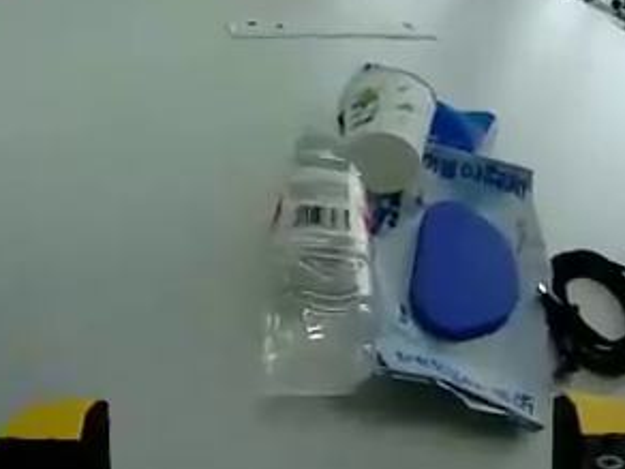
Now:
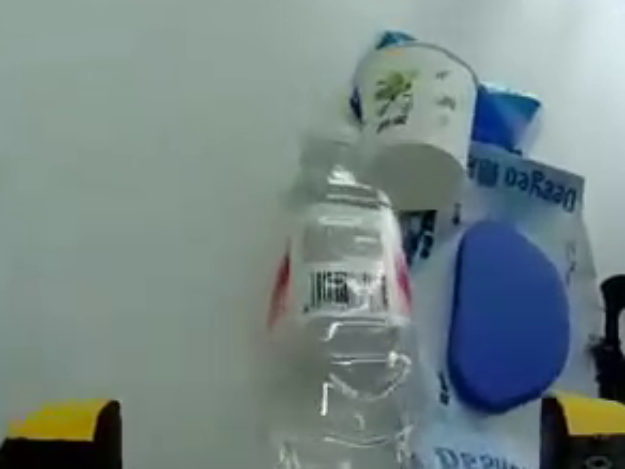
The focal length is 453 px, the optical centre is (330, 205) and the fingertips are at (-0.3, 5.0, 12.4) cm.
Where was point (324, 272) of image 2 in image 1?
[304, 206]
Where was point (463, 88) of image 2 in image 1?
[421, 100]
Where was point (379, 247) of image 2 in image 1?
[346, 193]
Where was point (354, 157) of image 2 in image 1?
[334, 145]
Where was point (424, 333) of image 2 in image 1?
[388, 277]
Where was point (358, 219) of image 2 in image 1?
[332, 176]
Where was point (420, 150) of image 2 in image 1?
[383, 138]
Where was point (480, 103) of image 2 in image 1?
[441, 115]
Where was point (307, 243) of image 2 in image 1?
[293, 191]
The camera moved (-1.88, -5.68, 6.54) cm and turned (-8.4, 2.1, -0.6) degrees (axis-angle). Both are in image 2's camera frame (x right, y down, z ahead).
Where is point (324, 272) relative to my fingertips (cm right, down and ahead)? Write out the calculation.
In image 1: (304, 206)
Lens distortion: small
With the camera's turn undone = (304, 206) rotated by (8.4, -2.1, 0.6) degrees = (287, 139)
Shift in y = 139 − 272 = -133 px
Pixels from centre = 139 − 205 = -66 px
Depth = (focal length × move down − pixels from centre × move ahead) / shift = (453 × (-5.68) − (-66) × 6.54) / (-133) = (-2573.04 − (-431.64)) / (-133) = -2141.4 / (-133) = 16.1 cm
Right of the camera = (x − centre x) × depth / focal length = (324 − 330) × 16.1 / 453 = -0.2 cm
Down from the camera = (y − centre y) × depth / focal length = (272 − 205) × 16.1 / 453 = 2.4 cm
From the fingertips = (right, down, depth) − fingertips = (-0.2, 2.4, 16.1) − (-0.3, 5.0, 12.4) = (0.1, -2.6, 3.7) cm
Between the fingers? no
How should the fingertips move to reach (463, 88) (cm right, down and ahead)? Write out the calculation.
In image 1: (421, 100)
Lens distortion: small
With the camera's turn undone = (421, 100) rotated by (8.4, -2.1, 0.6) degrees = (409, 29)
Shift in y = 29 − 88 = -59 px
Pixels from centre = 29 − 205 = -176 px
Depth = (focal length × move down − pixels from centre × move ahead) / shift = (453 × (-5.68) − (-176) × 6.54) / (-59) = (-2573.04 − (-1151.04)) / (-59) = -1422 / (-59) = 24.1 cm
Right of the camera ≈ 7.5 cm
Down from the camera ≈ -6.5 cm
From the fingertips = (right, down, depth) − fingertips = (7.5, -6.5, 24.1) − (-0.3, 5.0, 12.4) = (7.8, -11.5, 11.7) cm
Between the fingers? no
